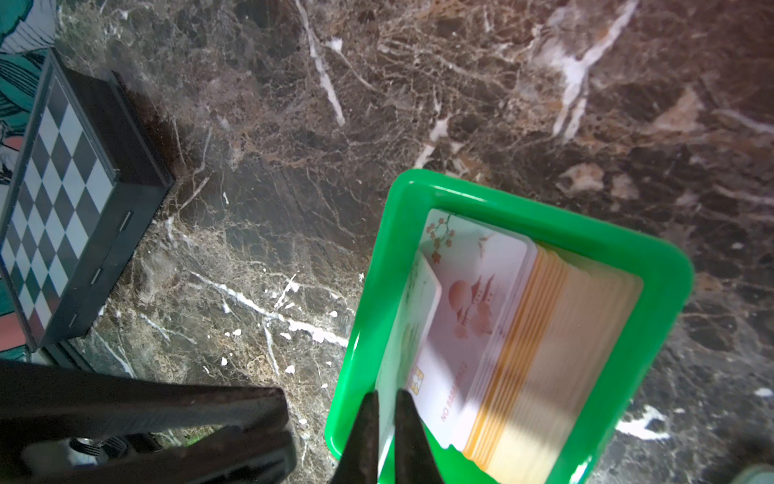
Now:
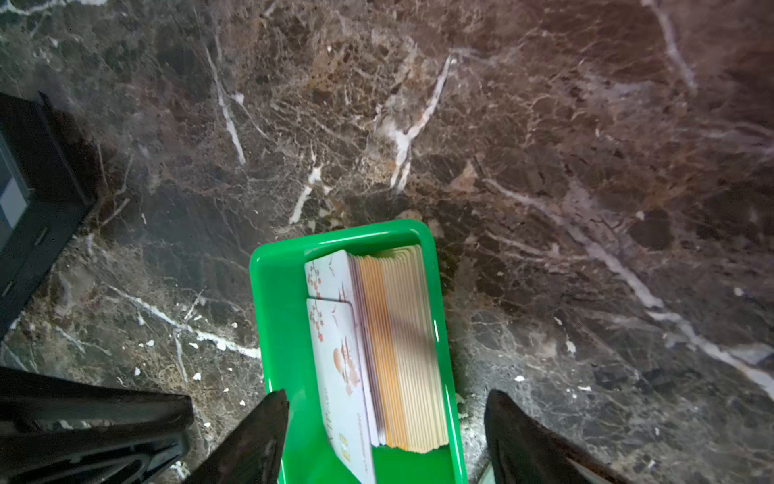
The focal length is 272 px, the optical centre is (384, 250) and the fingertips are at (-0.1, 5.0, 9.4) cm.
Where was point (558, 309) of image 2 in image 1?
out of view
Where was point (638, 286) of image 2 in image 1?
out of view
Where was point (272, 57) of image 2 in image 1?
out of view
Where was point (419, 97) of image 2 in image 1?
[605, 4]
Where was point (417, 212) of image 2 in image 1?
[596, 166]
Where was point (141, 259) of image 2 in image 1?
[224, 243]
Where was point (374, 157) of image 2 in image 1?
[528, 97]
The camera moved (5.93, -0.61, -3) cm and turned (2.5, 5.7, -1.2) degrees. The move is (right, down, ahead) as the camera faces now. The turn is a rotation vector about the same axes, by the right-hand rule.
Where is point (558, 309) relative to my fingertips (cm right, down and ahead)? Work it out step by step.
In image 1: out of view, so can't triangulate
Depth by eye ≈ 13.6 cm
Right of the camera ≈ 8.7 cm
Down from the camera ≈ 2.7 cm
From the fingertips = (right, down, depth) − fingertips = (8.7, 2.7, 13.6) − (-0.1, 5.0, 9.4) = (8.8, -2.3, 4.2) cm
Between the fingers? no
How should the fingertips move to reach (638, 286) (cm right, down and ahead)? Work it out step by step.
In image 1: out of view, so can't triangulate
Depth by eye ≈ 12.5 cm
Right of the camera ≈ 11.8 cm
Down from the camera ≈ 1.5 cm
From the fingertips = (right, down, depth) − fingertips = (11.8, 1.5, 12.5) − (-0.1, 5.0, 9.4) = (11.9, -3.5, 3.1) cm
Between the fingers? no
